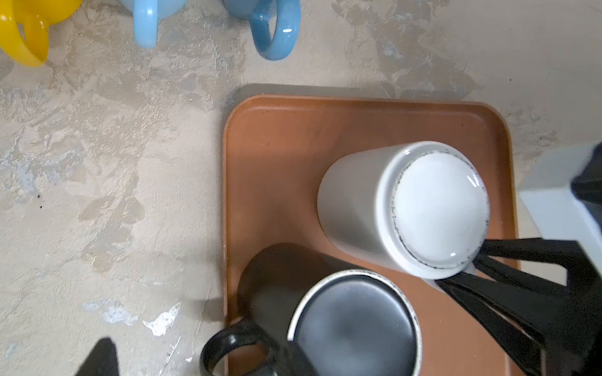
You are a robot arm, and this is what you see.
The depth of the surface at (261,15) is 238 mm.
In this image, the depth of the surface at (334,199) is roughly 277 mm.
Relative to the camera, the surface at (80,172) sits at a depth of 226 mm.
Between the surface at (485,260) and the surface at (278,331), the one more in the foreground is the surface at (278,331).
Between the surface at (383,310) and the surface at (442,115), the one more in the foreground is the surface at (383,310).
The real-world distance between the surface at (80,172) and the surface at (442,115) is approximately 321 mm.
